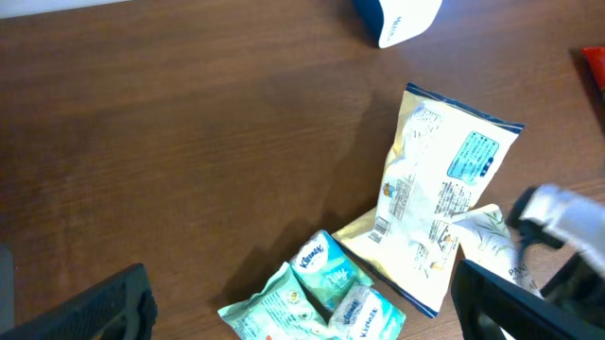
what correction lines the end effector up with the pale green wipes pack at pixel (276,315)? horizontal and vertical
Give it in centimeters. Roughly is fine. Answer: left: 3 centimeters; down: 18 centimeters
Based on this wrist cam shot, is the white pack at pixel (452,143) left of where the TCP is now? Return a boolean. Answer: false
How far should the end effector advance along its axis to be level with the pale green wipes pack at pixel (276,315) in centimeters? Roughly is fine. Answer: 13 centimeters
From the camera, how far is the white pack at pixel (452,143) in centimeters? Roughly is fine. Answer: 34 centimeters
